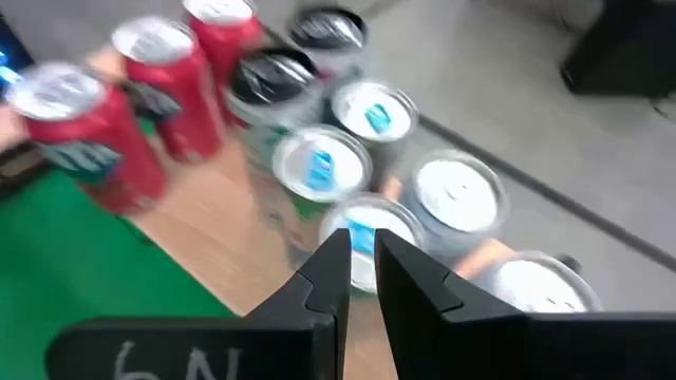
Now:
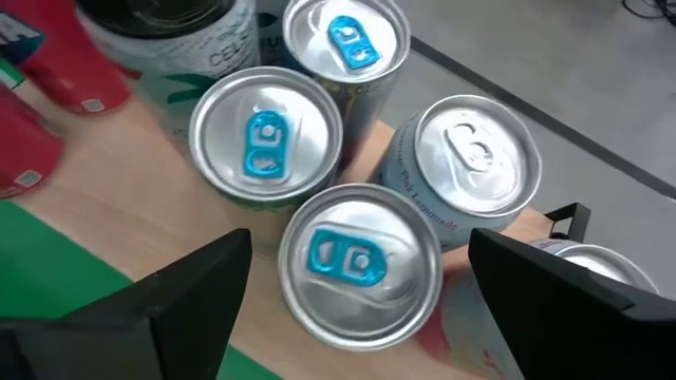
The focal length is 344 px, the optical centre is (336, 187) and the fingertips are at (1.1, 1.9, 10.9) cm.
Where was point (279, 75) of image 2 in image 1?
[333, 132]
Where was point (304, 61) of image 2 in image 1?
[348, 127]
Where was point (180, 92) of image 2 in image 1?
[272, 137]
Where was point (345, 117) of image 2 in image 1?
[375, 161]
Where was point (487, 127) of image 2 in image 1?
[466, 173]
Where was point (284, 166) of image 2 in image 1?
[331, 183]
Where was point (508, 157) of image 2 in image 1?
[482, 194]
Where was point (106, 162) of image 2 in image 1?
[192, 196]
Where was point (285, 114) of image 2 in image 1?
[334, 154]
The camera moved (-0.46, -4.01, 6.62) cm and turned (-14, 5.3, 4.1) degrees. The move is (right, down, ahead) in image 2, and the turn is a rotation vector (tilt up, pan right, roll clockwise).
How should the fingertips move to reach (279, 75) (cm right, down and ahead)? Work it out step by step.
Same point in image 1: (333, 132)
Lens distortion: small
Without the rotation = (333, 132) rotated by (14, -5.3, -4.1) degrees = (292, 41)
Parallax in y = 41 - 75 = -34 px
Pixels from centre = 41 - 187 = -146 px
Depth = (focal length * move down - pixels from centre * move ahead) / parallax = (344 * (-4.01) - (-146) * 6.62) / (-34) = (-1379.44 - (-966.52)) / (-34) = -412.92 / (-34) = 12.1 cm
Right of the camera = (x - centre x) * depth / focal length = (279 - 336) * 12.1 / 344 = -2.0 cm
Down from the camera = (y - centre y) * depth / focal length = (75 - 187) * 12.1 / 344 = -3.9 cm
From the fingertips = (right, down, depth) - fingertips = (-2.0, -3.9, 12.1) - (1.1, 1.9, 10.9) = (-3.1, -5.8, 1.2) cm
Between the fingers? no
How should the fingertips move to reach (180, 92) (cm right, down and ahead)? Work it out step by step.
Same point in image 1: (272, 137)
Lens distortion: small
Without the rotation = (272, 137) rotated by (14, -5.3, -4.1) degrees = (226, 50)
Parallax in x = 226 - 180 = 46 px
Pixels from centre = 226 - 336 = -110 px
Depth = (focal length * move right - pixels from centre * move ahead) / parallax = (344 * (-0.46) - (-110) * 6.62) / 46 = (-158.24 - (-728.2)) / 46 = 569.96 / 46 = 12.4 cm
Right of the camera = (x - centre x) * depth / focal length = (180 - 336) * 12.4 / 344 = -5.6 cm
Down from the camera = (y - centre y) * depth / focal length = (92 - 187) * 12.4 / 344 = -3.4 cm
From the fingertips = (right, down, depth) - fingertips = (-5.6, -3.4, 12.4) - (1.1, 1.9, 10.9) = (-6.7, -5.3, 1.5) cm
Between the fingers? no
